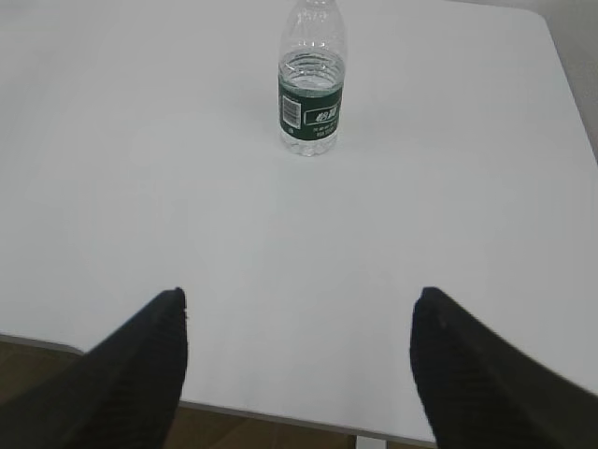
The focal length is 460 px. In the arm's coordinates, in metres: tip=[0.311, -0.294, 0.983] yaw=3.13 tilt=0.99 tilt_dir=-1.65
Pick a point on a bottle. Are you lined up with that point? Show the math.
Bottle: pixel (312, 61)
Spot straight below the gripper: (257, 423)
Gap right in the picture ≈ 0.033 m
Gap up in the picture ≈ 0.263 m
Picture right, in the arm's axes = (cos(yaw), sin(yaw)) = (cos(3.13), sin(3.13)) = (-1.000, 0.012)
Picture up, in the arm's axes = (-sin(yaw), cos(yaw)) = (-0.012, -1.000)
Move = gap right * picture right + gap up * picture up = 0.033 * (-1.000, 0.012) + 0.263 * (-0.012, -1.000) = (-0.036, -0.263) m
Target = tip + move = (0.311, -0.294) + (-0.036, -0.263) = (0.275, -0.557) m
Distance to move = sqrt((-0.036)^2 + (-0.263)^2) = 0.265 m
Lined up (within 0.02 m)? 0.265 >= 0.02, so no
